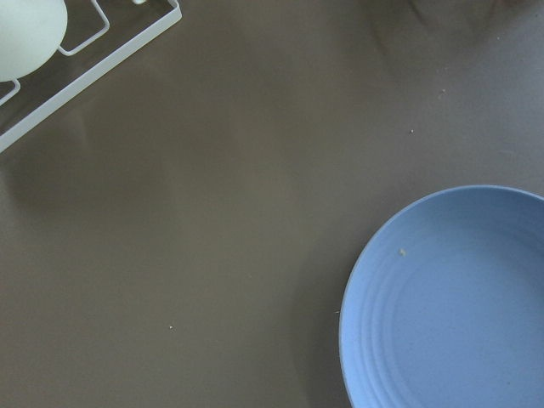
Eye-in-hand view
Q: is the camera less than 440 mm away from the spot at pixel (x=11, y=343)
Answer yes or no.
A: Yes
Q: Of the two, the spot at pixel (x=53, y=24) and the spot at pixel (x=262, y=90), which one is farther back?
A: The spot at pixel (x=262, y=90)
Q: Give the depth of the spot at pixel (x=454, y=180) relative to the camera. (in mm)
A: Roughly 323 mm
